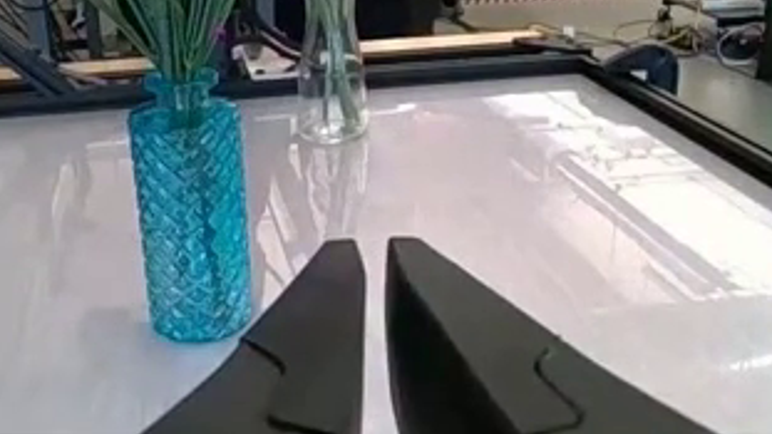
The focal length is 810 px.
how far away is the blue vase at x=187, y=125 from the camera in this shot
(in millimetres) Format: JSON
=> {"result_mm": 376}
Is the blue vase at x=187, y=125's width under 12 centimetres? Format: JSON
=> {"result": true}
